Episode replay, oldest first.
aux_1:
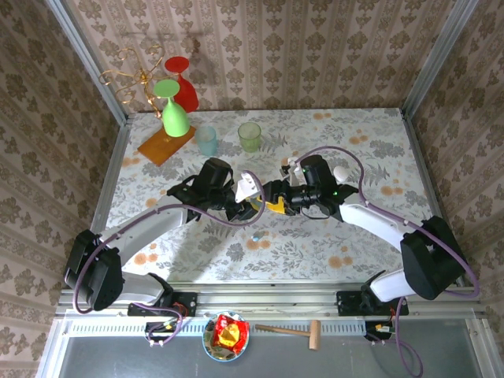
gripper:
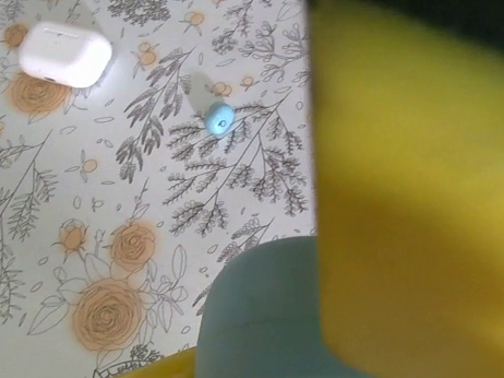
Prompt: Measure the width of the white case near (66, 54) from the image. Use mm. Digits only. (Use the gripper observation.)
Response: 58

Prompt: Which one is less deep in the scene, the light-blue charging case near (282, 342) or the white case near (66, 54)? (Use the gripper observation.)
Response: light-blue charging case

